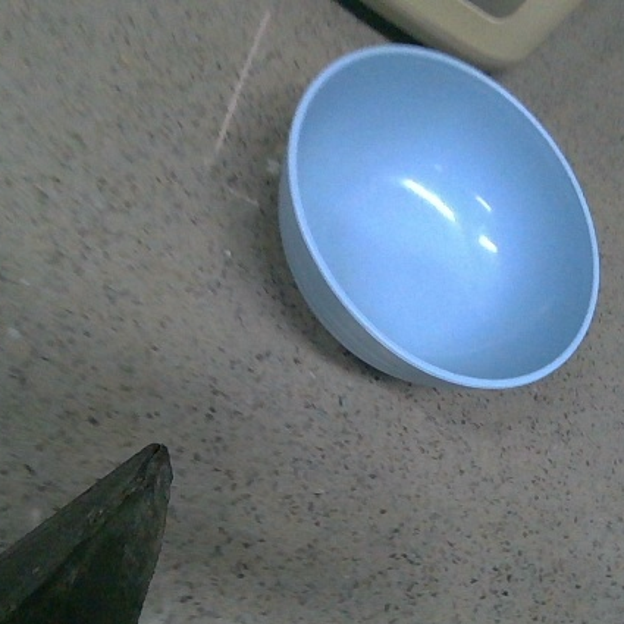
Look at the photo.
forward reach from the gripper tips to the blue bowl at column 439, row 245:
18.7 centimetres
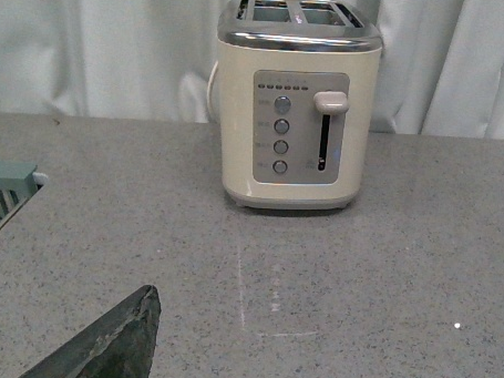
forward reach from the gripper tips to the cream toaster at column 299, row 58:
32.8 centimetres
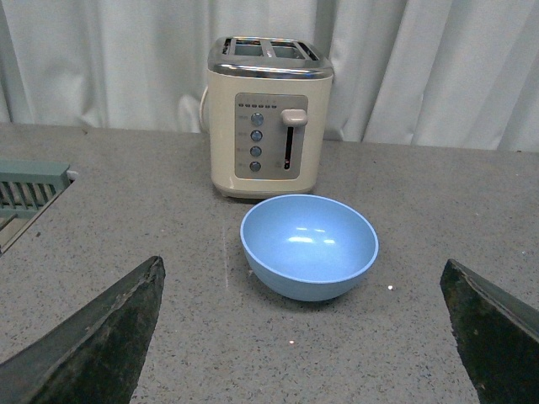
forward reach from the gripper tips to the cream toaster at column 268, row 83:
32.5 centimetres
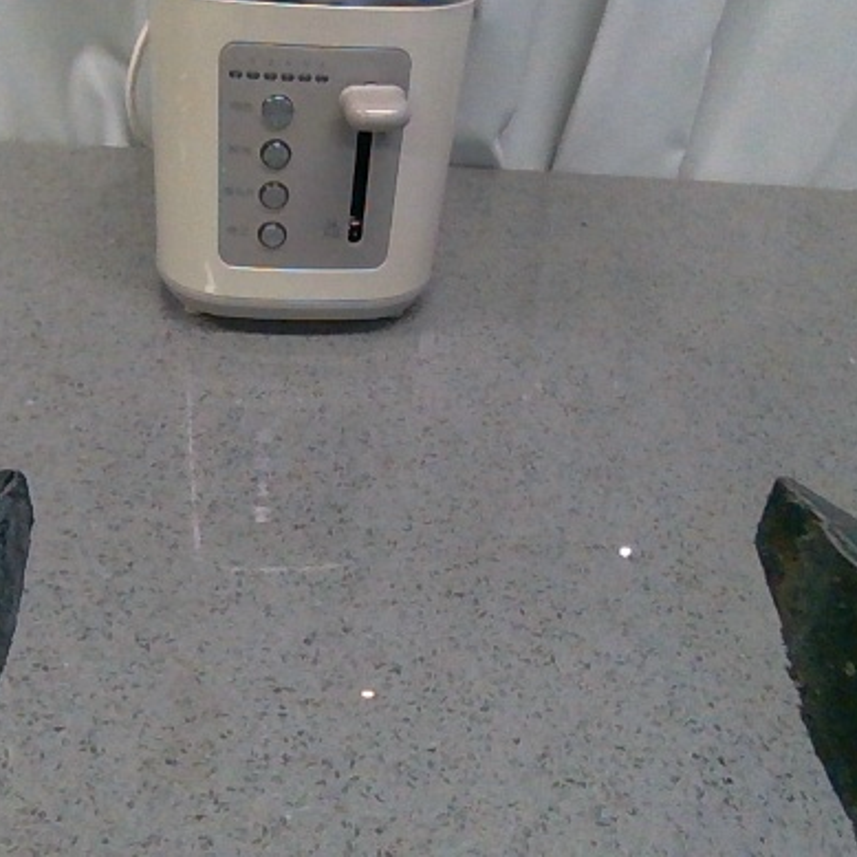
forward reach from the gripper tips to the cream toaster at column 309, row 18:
32.6 centimetres
